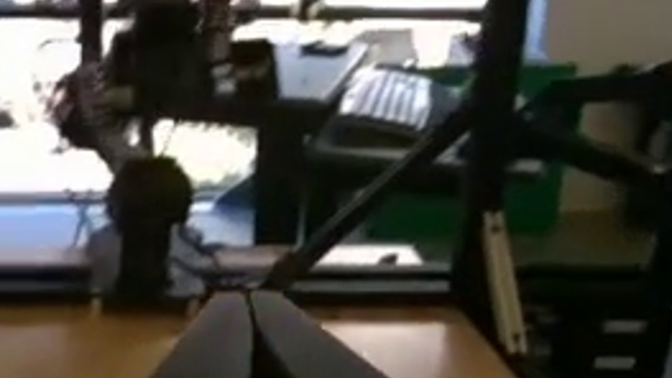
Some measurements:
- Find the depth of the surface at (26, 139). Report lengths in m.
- 3.25 m
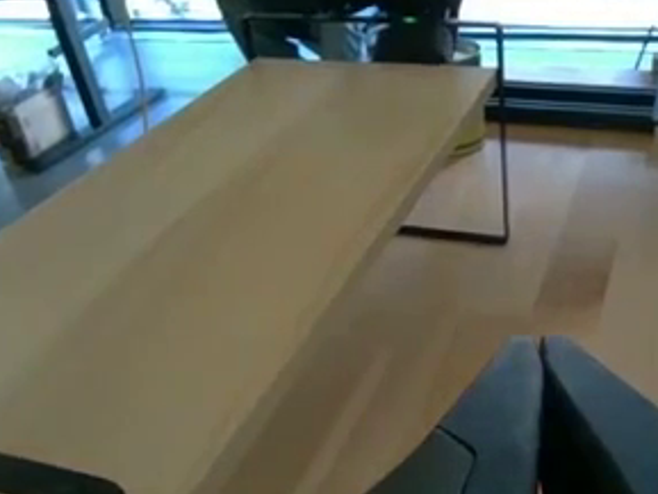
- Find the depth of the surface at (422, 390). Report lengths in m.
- 0.47 m
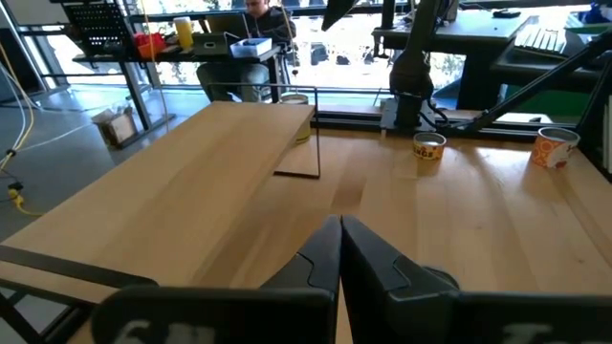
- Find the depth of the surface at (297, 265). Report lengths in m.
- 0.07 m
